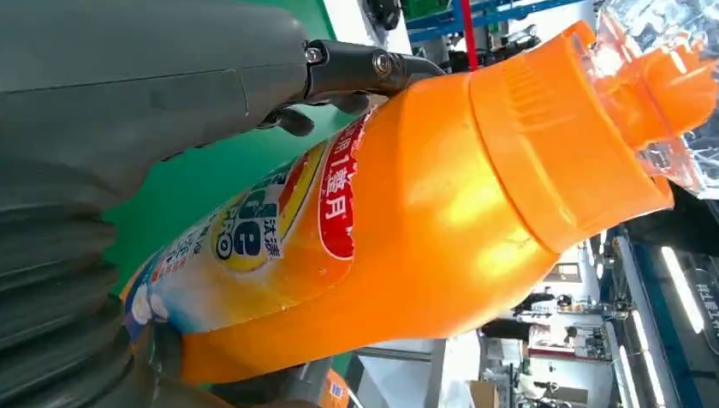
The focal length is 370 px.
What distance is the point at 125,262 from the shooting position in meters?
0.35

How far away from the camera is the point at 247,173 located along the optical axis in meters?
0.51

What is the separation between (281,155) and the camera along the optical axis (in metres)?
0.59

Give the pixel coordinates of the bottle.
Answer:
(424, 213)

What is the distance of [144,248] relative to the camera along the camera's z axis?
36.6cm
